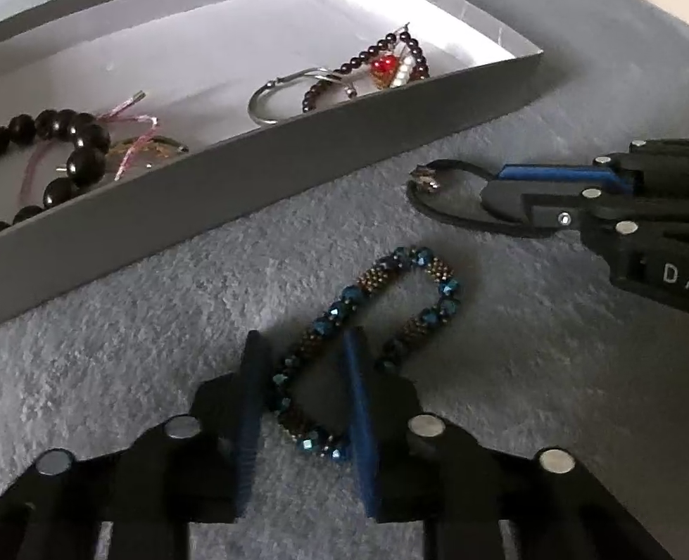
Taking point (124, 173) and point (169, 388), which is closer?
point (169, 388)

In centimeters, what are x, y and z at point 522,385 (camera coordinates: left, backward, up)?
(-5.3, -12.0, -3.2)

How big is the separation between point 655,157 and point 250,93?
0.596 ft

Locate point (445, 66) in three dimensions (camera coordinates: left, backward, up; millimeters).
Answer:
(-60, -221, 120)

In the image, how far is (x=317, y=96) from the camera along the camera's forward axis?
0.185 m

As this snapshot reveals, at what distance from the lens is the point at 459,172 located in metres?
0.169

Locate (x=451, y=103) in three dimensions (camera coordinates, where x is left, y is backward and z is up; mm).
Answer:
(-45, -163, 71)

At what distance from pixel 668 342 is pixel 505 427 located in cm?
8.3

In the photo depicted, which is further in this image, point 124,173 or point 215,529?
point 124,173

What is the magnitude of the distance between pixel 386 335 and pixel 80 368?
8.9 cm

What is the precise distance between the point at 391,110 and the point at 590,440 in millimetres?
128

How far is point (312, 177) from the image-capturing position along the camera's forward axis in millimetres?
149

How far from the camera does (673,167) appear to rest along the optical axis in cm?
13.2

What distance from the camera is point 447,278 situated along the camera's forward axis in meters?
0.136

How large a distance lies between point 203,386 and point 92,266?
58mm

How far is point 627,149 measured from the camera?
0.668 ft

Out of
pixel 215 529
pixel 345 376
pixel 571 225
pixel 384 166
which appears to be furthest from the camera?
pixel 384 166

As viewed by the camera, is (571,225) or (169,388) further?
(571,225)

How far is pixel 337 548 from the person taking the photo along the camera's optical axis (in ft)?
0.297

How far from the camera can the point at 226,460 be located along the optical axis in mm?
74

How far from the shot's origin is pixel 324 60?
20.7cm

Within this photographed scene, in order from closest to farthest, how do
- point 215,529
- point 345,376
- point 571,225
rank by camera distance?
point 215,529 < point 345,376 < point 571,225

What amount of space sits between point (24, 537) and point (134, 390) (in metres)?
0.063
